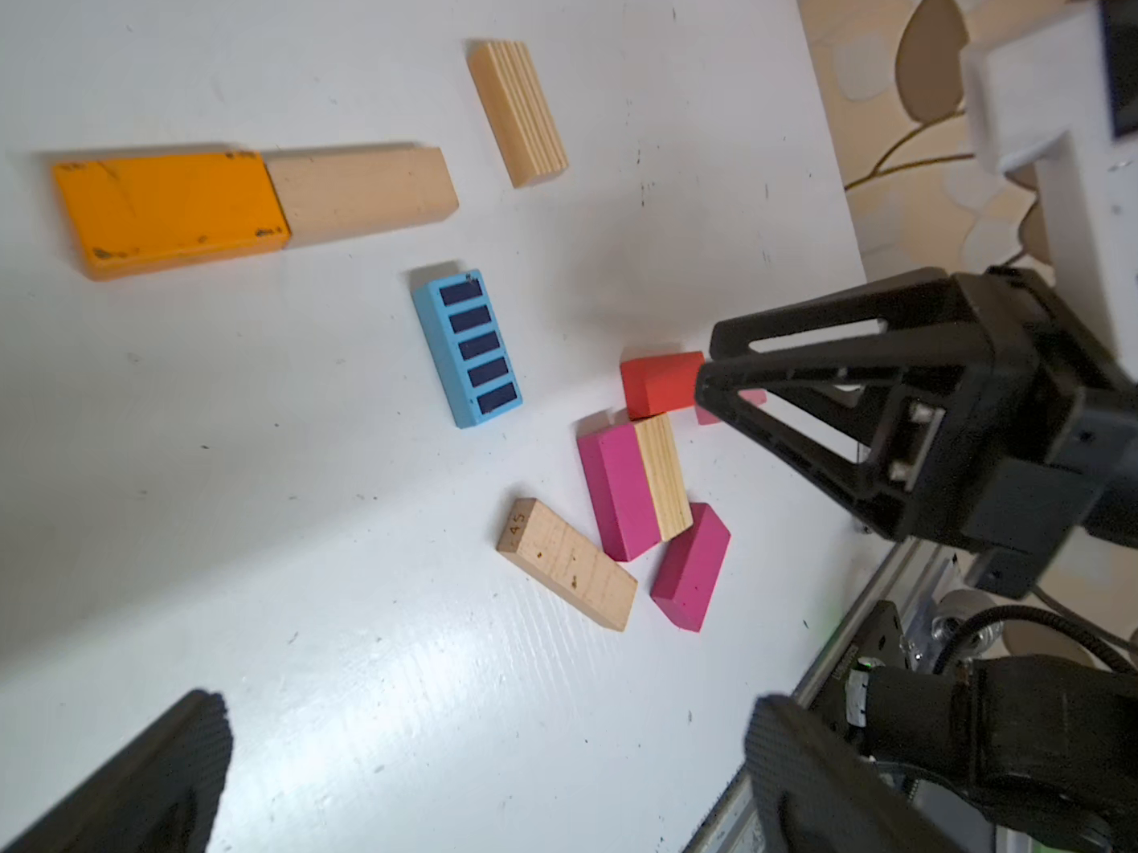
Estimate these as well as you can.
<question>What gripper opening do I need for the blue striped block at pixel (453,308) in cm? Roughly is fine.</question>
<answer>I'd estimate 3 centimeters.</answer>
<question>Which of the orange block at pixel (158,210) and the wood block at pixel (544,545) is the camera farther from?</question>
<answer>The more distant is the wood block.</answer>
<question>What gripper opening do I need for the wood block at pixel (544,545) in cm? Roughly is fine.</question>
<answer>3 centimeters</answer>
